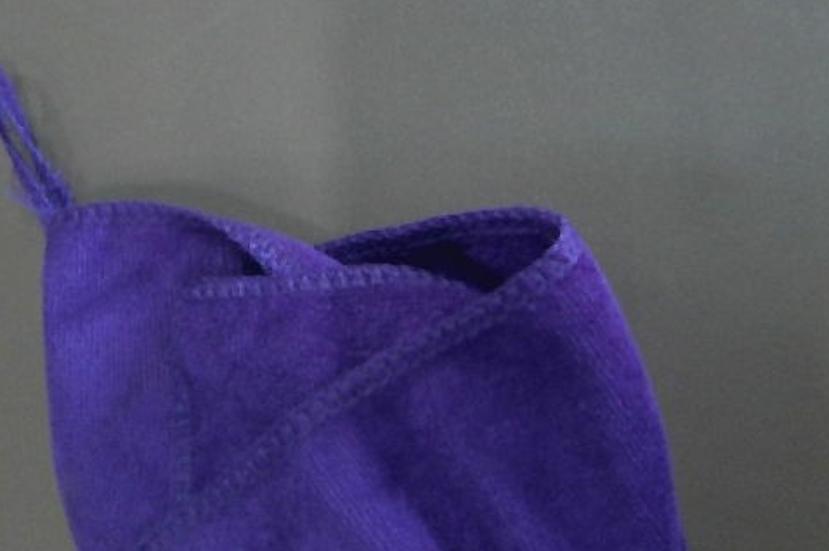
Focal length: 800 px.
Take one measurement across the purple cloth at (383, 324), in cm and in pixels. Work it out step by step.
Physical size ≈ 13.3 cm
Edges: (45, 324), (625, 324)
Size in pixels = 625 − 45 = 580 px
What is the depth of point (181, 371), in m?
0.185
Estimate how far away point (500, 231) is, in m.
0.174
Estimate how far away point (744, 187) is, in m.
0.187
